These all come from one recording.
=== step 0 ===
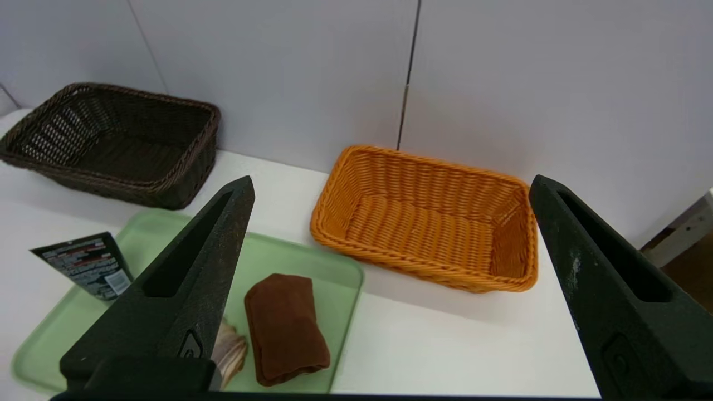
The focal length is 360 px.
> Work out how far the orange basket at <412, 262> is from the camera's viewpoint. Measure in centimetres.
44.8 cm
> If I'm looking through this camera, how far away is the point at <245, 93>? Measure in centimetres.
57.2 cm
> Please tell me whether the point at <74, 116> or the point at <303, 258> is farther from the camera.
The point at <74, 116>
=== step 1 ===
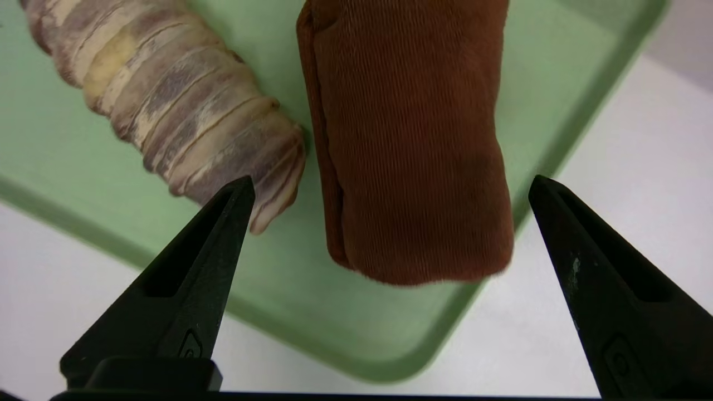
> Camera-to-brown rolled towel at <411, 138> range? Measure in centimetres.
12.6 cm
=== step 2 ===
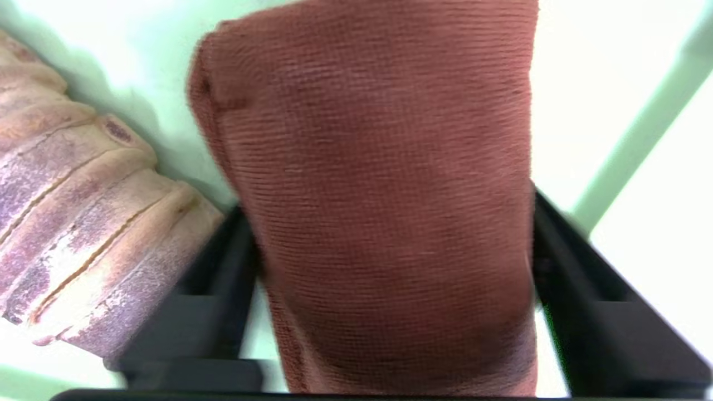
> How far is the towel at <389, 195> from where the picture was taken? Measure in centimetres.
7.4 cm
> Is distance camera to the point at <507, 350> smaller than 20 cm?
Yep
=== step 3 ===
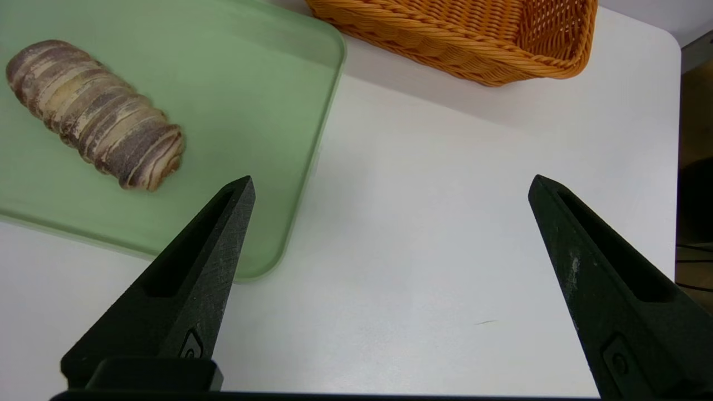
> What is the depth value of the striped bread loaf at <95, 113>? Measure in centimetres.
28.1 cm
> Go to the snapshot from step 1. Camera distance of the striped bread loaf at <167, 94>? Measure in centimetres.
14.7 cm
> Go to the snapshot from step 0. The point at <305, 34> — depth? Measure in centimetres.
47.0 cm
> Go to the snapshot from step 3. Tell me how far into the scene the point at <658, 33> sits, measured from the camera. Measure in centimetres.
46.0 cm
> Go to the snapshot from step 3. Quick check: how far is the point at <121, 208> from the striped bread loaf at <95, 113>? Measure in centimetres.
7.9 cm
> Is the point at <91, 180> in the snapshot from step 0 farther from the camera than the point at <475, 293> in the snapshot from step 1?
Yep
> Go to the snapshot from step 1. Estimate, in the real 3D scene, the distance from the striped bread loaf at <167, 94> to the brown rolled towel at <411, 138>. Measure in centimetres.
10.1 cm
